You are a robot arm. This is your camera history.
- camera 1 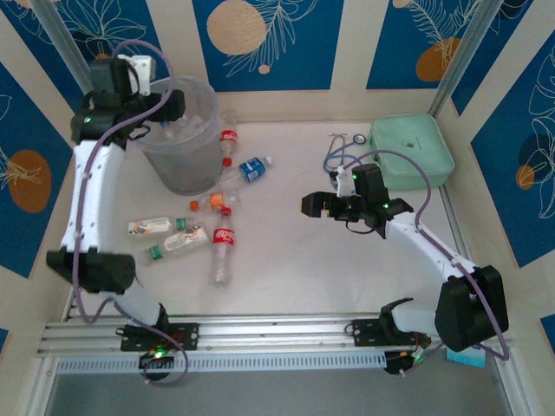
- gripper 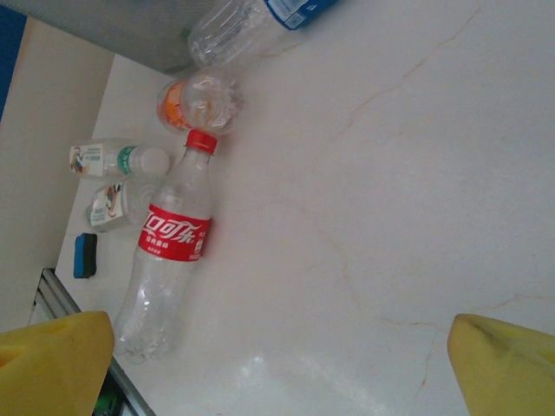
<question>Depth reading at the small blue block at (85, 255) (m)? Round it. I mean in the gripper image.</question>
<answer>0.53 m.</answer>
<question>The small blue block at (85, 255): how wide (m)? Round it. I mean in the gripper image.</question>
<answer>0.04 m.</answer>
